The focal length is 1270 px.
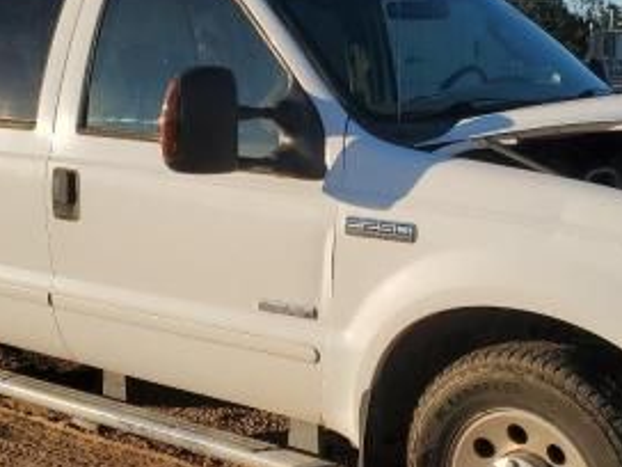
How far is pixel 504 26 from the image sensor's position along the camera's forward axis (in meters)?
5.19

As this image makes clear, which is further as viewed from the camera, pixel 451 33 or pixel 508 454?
pixel 451 33

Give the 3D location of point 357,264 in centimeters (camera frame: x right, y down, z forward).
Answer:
(15, 10, 402)

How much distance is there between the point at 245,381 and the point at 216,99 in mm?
1083

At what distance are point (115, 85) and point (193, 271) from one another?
82cm

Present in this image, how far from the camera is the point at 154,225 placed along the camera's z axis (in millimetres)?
4590

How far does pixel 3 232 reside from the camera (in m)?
5.17

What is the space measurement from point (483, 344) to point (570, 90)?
4.50ft

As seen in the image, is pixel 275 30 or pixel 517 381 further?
pixel 275 30

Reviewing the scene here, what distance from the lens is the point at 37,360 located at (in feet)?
21.9

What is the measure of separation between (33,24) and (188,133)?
63.6 inches

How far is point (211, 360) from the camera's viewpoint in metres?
4.53

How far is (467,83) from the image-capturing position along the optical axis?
15.3 feet

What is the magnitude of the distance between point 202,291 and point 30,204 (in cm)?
95

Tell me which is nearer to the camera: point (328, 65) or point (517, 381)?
point (517, 381)

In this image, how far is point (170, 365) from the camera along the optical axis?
470 cm

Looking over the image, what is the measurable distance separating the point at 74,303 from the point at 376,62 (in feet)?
4.92

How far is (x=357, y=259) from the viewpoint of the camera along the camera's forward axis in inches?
158

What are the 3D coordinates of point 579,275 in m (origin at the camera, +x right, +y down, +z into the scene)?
(0.74, 0.12, 3.49)

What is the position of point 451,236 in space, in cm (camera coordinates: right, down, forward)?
(42, 1, 378)

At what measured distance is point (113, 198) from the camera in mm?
4704
